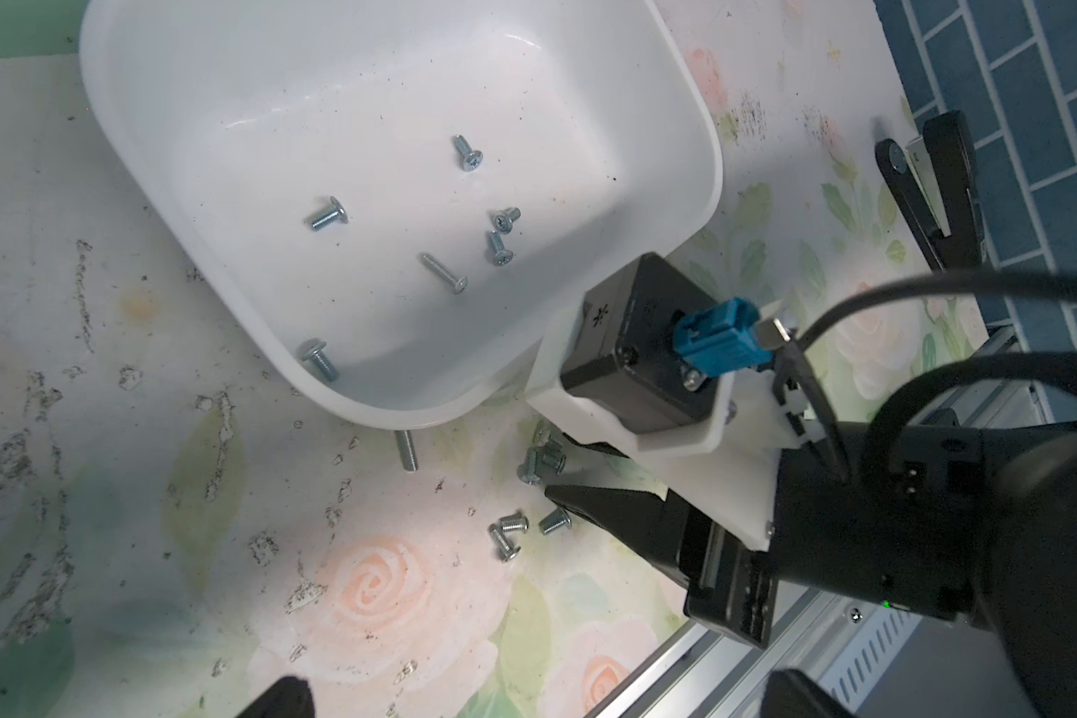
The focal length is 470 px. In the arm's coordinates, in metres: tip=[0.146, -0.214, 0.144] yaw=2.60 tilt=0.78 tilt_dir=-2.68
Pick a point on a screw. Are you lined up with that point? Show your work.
Screw: at (435, 265)
Spot straight below the gripper: (398, 574)
Offset right in the picture ≈ 0.010 m
Offset up in the picture ≈ 0.137 m
Picture right, in the arm's axes = (cos(yaw), sin(yaw)) = (cos(2.60), sin(2.60)) = (-0.857, 0.516)
Picture up, in the arm's axes = (-sin(yaw), cos(yaw)) = (-0.516, -0.857)
Move = offset right · picture right + offset up · picture up = 0.010 · (-0.857, 0.516) + 0.137 · (-0.516, -0.857) = (-0.079, -0.112) m
Target = tip + move = (0.146, -0.214) + (-0.079, -0.112) = (0.067, -0.326) m
Length of the move = √((-0.079)² + (-0.112)²) = 0.137 m
Lined up (within 0.02 m)? 0.137 ≥ 0.02, so no
